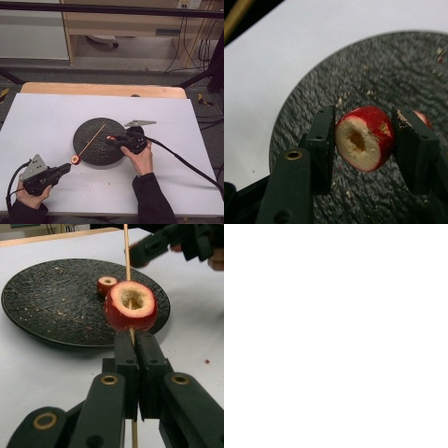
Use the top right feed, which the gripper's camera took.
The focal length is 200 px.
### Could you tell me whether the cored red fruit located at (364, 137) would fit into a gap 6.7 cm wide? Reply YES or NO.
YES

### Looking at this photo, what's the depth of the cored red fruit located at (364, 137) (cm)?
Looking through the camera, the cored red fruit located at (364, 137) is about 9.2 cm away.

